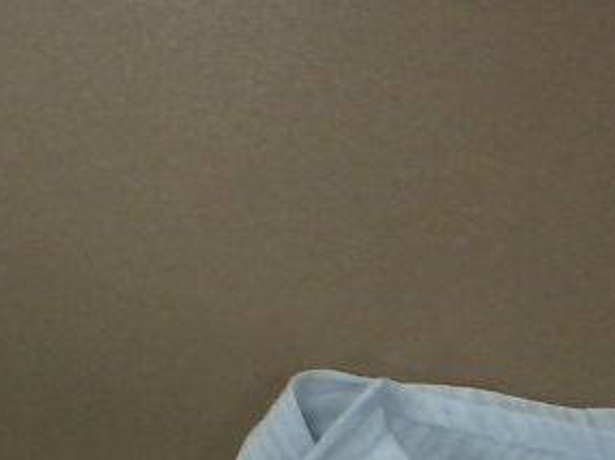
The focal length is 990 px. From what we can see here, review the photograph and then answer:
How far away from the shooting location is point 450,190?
0.24 metres

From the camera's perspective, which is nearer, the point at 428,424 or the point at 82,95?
the point at 428,424

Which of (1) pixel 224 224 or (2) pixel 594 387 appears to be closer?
(2) pixel 594 387

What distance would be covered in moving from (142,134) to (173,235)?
0.091 ft

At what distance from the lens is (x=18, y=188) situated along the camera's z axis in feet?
0.84

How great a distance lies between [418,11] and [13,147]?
0.355 feet

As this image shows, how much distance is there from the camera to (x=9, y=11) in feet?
0.88

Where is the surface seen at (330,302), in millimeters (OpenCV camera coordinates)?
(5, 17, 236)

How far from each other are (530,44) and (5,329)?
14.6cm

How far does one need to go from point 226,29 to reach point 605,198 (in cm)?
10.2

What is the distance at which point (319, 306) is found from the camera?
9.29 inches

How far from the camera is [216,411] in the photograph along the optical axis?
9.27 inches

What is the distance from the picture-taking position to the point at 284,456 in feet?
0.75

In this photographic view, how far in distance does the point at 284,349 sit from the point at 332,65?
7.1cm

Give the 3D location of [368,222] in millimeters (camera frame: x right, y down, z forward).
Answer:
(15, -2, 238)

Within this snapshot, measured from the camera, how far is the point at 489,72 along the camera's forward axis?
241 millimetres

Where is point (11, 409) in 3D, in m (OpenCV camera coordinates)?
(-0.074, 0.045, 0.244)

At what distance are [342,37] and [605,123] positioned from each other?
0.07 meters

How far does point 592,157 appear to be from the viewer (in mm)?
231

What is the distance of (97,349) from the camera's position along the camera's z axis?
244 mm

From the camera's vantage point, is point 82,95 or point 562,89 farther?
point 82,95
